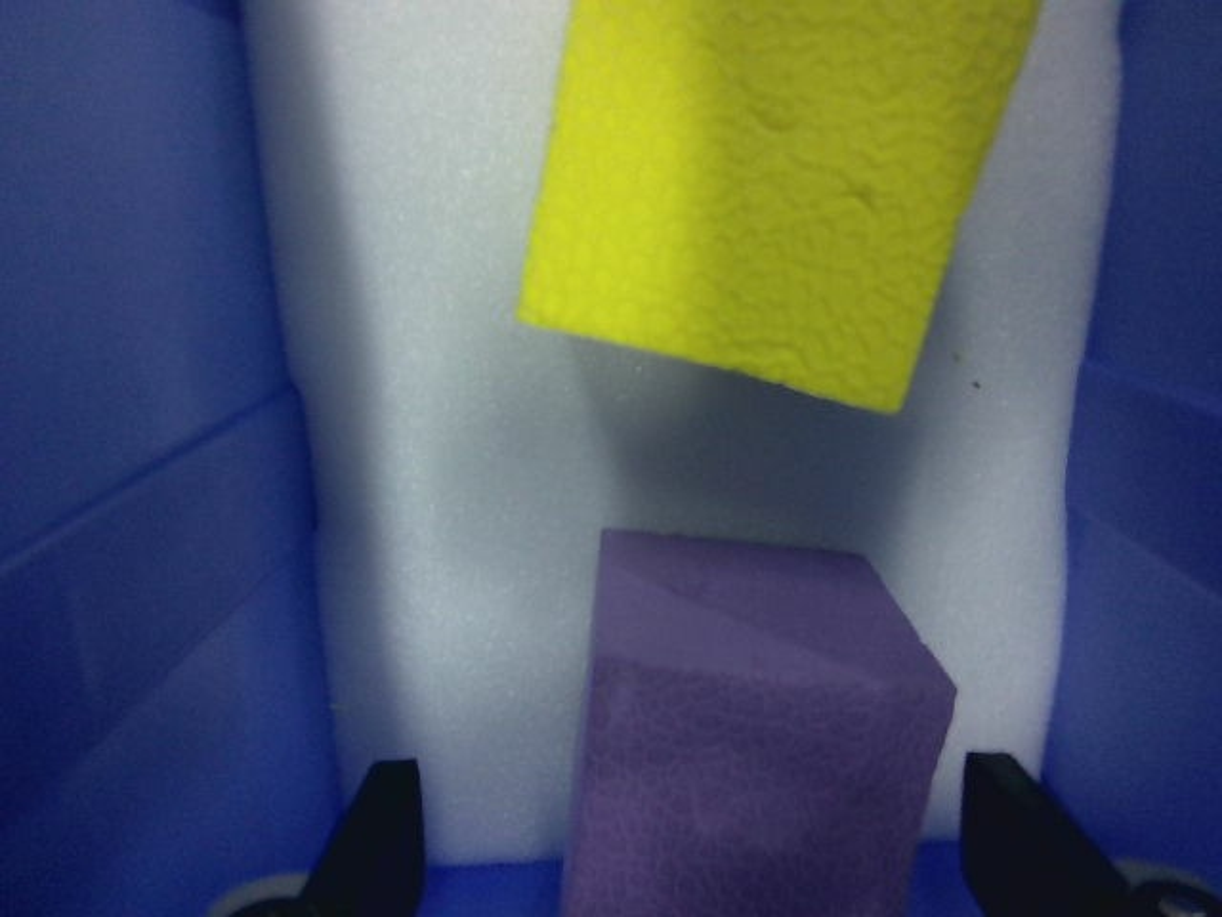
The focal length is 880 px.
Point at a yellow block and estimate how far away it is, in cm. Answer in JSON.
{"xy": [776, 193], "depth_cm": 12.0}
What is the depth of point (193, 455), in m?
0.150
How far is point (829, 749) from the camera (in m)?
0.146
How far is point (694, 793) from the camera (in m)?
0.148
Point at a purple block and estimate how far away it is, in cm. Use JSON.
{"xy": [757, 734], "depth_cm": 14.6}
